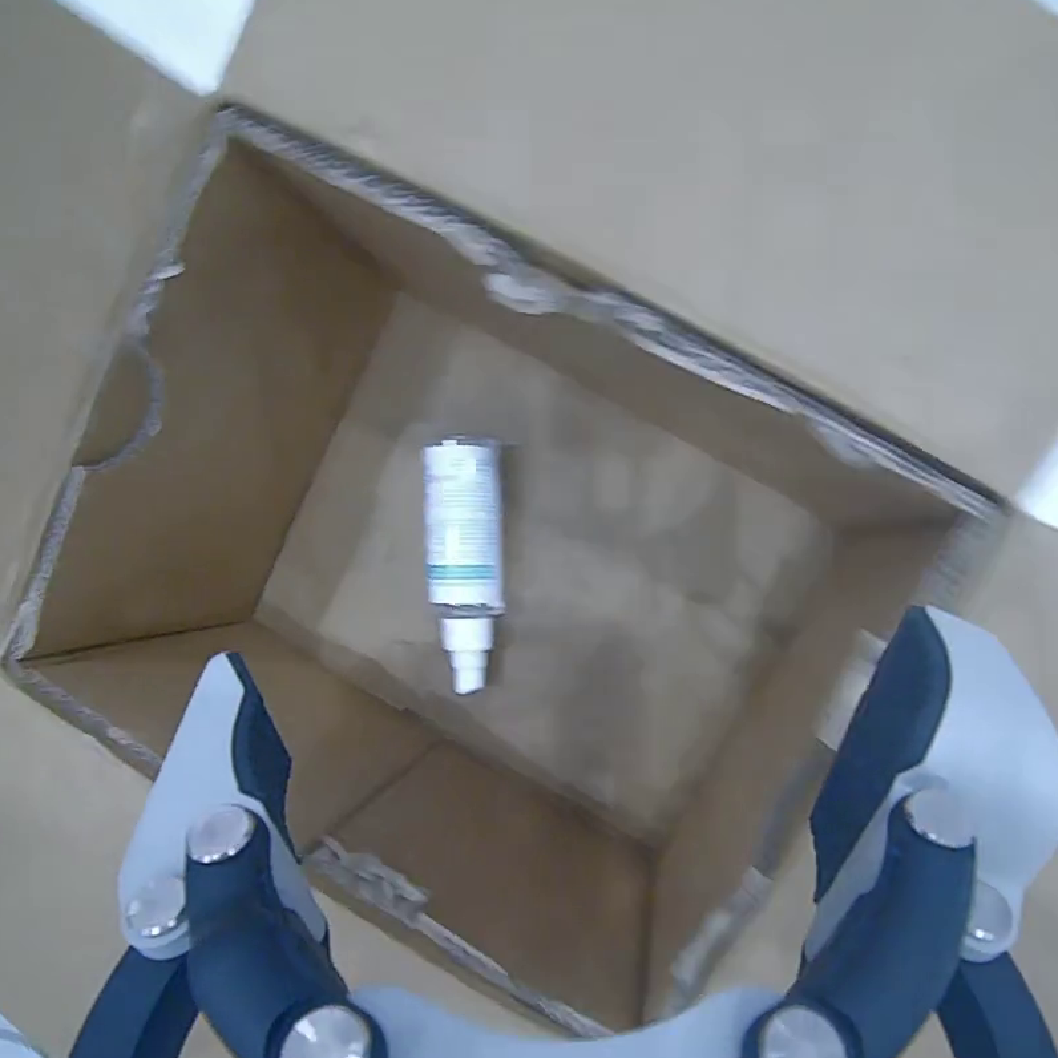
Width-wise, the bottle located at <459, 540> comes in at 4.1cm.
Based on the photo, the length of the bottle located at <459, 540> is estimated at 13.8cm.
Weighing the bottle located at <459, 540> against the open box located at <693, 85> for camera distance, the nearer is the open box.
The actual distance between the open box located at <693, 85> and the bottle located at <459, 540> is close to 22.2cm.
